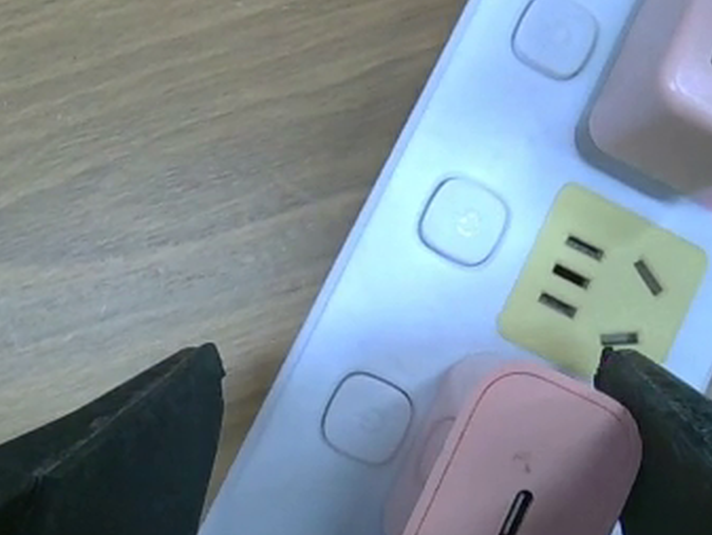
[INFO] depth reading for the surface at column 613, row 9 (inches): 6.1
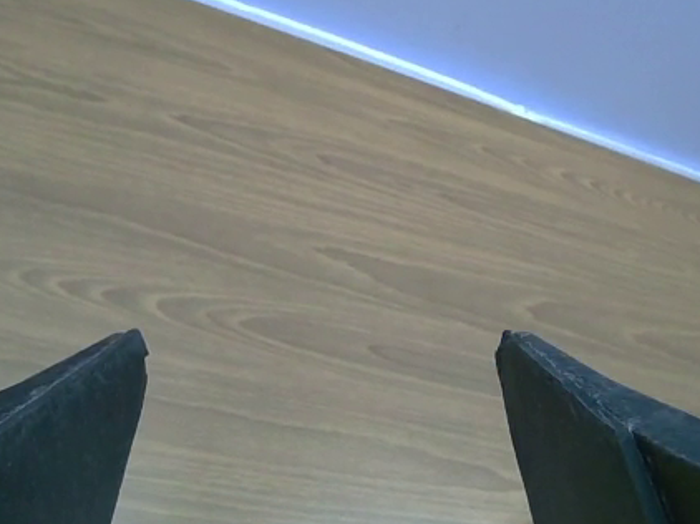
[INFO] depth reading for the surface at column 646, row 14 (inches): 23.5
